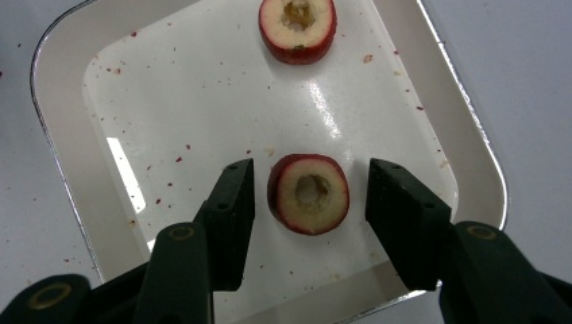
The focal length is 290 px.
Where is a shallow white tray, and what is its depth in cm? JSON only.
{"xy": [167, 97], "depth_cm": 12.7}
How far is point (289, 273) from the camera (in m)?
0.120
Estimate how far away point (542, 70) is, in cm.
11.7
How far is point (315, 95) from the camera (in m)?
0.121
